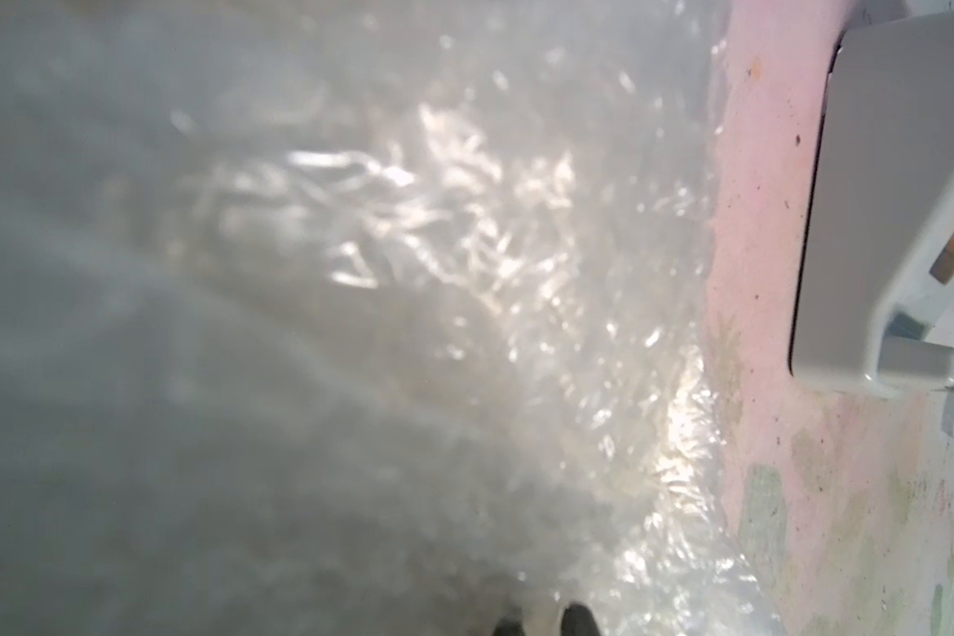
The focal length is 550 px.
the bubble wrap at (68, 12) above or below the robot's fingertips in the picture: Above.
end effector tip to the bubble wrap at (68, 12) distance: 4 in.
